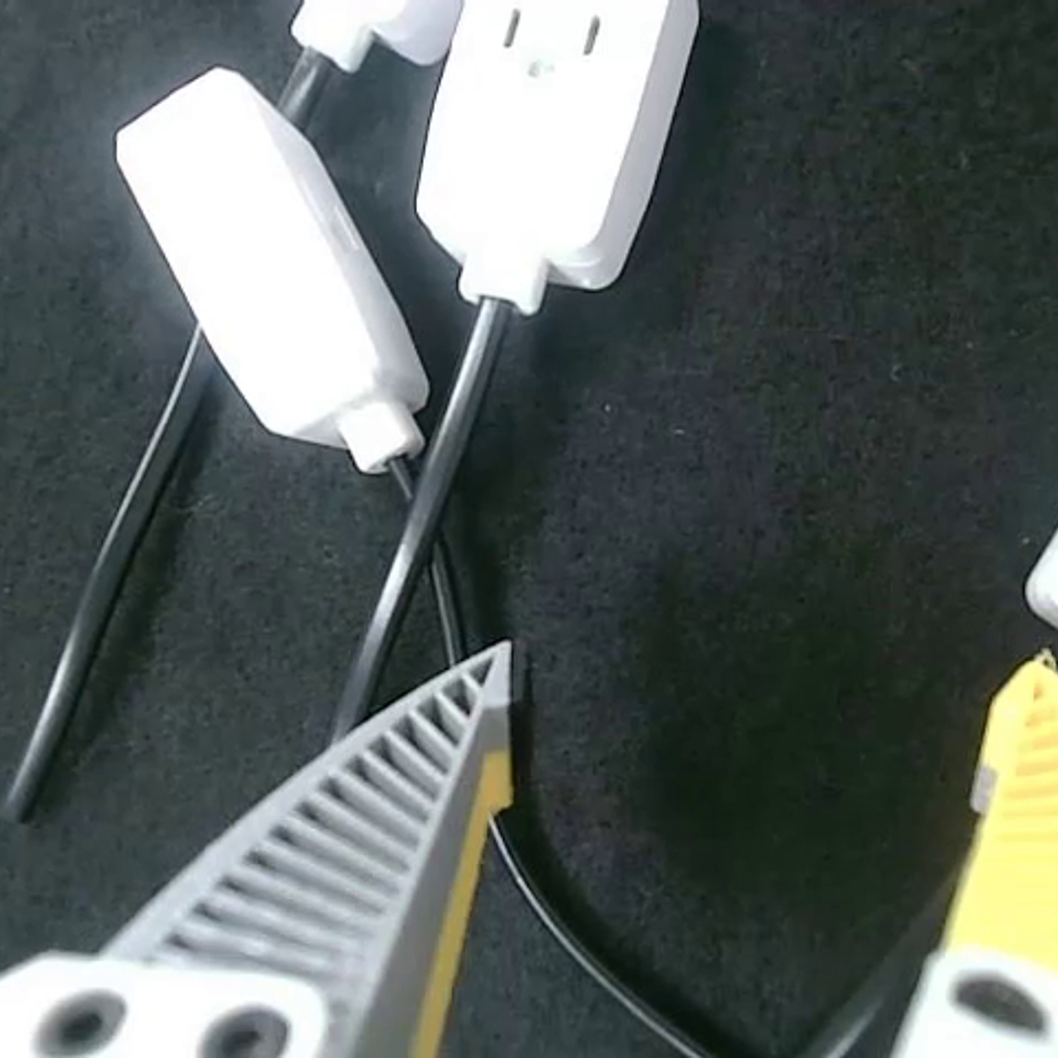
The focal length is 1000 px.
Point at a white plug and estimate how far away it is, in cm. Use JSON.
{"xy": [556, 100], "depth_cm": 13.8}
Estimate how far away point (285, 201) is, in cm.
13.8
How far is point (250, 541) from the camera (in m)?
0.163
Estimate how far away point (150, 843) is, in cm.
15.9
